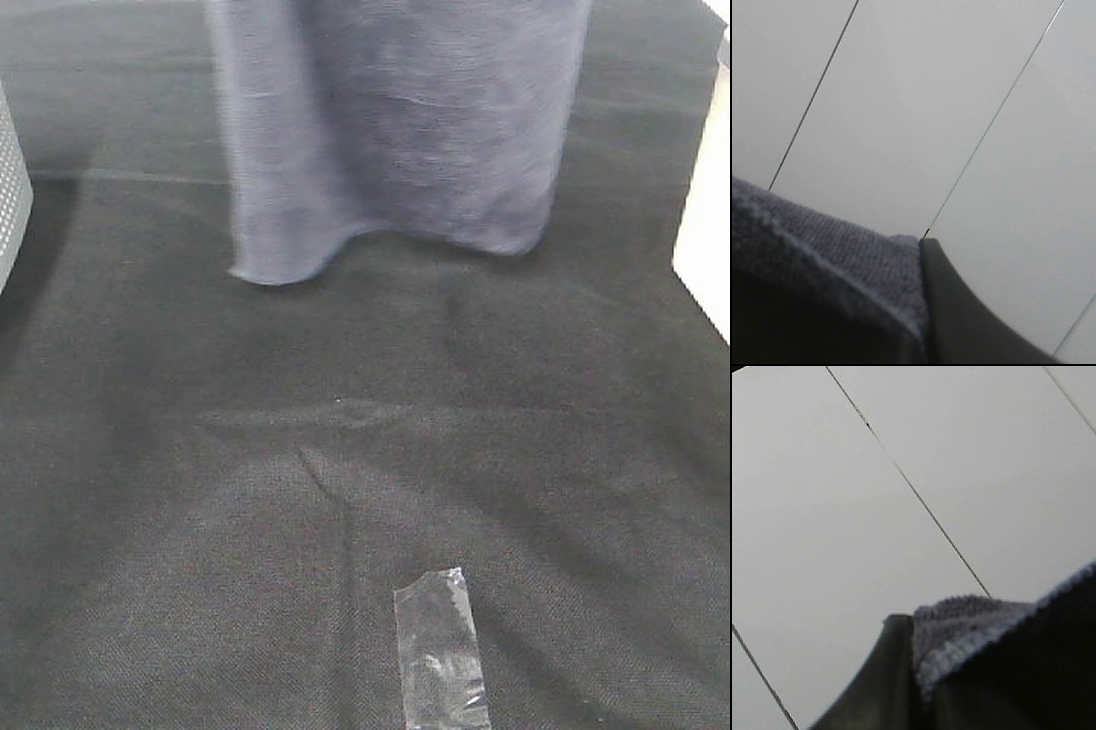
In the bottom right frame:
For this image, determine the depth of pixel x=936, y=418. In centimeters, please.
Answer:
Approximately 103.4 cm
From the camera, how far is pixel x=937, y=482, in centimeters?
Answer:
Approximately 101.2 cm
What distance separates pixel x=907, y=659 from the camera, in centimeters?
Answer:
Approximately 9.7 cm
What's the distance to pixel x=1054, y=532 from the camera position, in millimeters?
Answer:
Approximately 1025 mm
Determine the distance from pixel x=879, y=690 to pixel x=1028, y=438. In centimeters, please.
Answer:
Approximately 103.7 cm
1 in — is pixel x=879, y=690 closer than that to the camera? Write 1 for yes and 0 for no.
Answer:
0
